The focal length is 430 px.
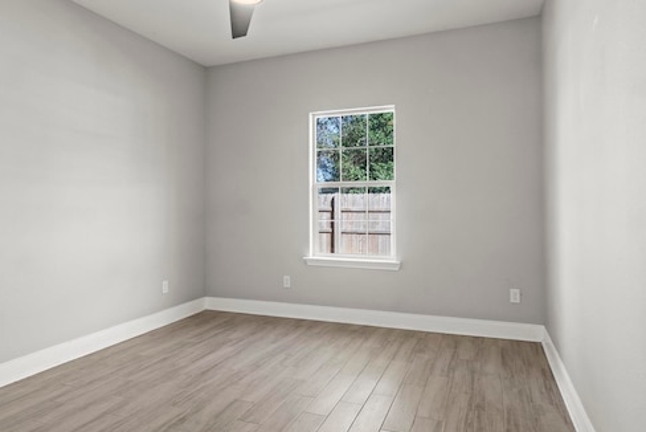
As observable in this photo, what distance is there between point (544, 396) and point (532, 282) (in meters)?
1.29

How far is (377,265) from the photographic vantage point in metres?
4.32

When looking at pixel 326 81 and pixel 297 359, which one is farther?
pixel 326 81

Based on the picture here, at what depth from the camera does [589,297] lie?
2126mm

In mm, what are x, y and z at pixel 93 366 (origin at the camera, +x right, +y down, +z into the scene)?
(-1751, 1140, 3324)

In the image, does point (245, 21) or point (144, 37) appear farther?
point (144, 37)

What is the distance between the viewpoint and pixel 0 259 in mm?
2951

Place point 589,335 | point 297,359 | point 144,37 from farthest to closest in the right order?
point 144,37
point 297,359
point 589,335

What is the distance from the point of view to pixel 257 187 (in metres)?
4.84

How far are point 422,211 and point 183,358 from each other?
2.49 meters

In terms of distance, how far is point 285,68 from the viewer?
4.69 meters

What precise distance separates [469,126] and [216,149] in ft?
9.24

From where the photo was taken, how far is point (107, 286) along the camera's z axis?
150 inches

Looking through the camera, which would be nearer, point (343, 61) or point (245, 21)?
point (245, 21)

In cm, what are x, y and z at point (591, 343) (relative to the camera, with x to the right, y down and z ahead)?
(129, 61, 212)

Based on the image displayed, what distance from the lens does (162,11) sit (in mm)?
3583

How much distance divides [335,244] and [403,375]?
178cm

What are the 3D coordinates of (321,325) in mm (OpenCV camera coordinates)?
(-22, 1093, 4390)

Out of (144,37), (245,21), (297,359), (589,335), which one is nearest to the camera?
(589,335)

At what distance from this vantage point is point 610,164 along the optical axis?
1.73 metres

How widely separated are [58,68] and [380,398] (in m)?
3.39

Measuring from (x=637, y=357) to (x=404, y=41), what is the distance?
350cm

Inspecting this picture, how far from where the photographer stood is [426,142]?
164 inches
